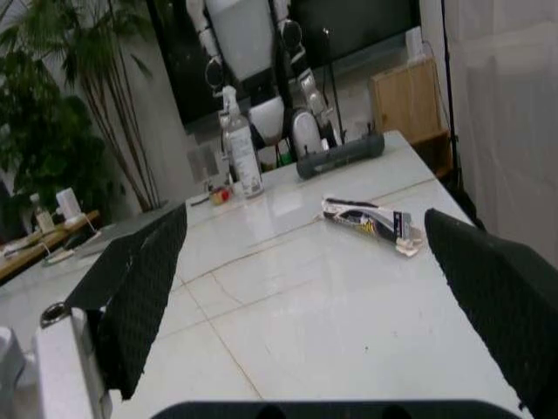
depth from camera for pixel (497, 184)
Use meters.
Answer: approx. 1.36 meters
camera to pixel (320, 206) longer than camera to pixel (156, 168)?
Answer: no
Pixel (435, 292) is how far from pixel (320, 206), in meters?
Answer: approx. 0.29 meters
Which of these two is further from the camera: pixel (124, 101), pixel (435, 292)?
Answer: pixel (124, 101)
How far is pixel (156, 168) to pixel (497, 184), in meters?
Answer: approx. 2.81 meters
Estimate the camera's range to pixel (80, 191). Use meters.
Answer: approx. 2.59 meters
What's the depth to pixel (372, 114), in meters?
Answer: approx. 2.32 meters
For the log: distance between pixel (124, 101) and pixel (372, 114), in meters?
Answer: approx. 2.26 meters
